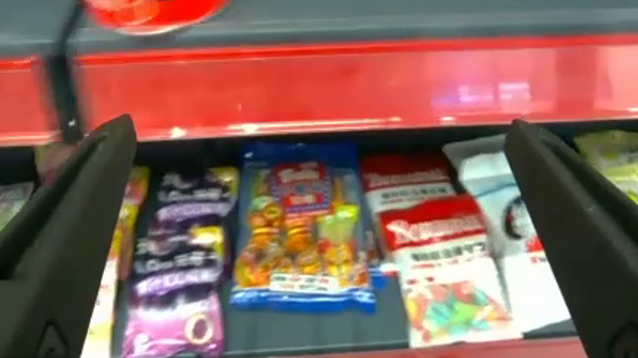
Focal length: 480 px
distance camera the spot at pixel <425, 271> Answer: 55.9 centimetres
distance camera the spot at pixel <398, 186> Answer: 64.7 centimetres
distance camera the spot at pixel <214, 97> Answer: 20.7 centimetres
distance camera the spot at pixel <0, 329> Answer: 6.7 centimetres
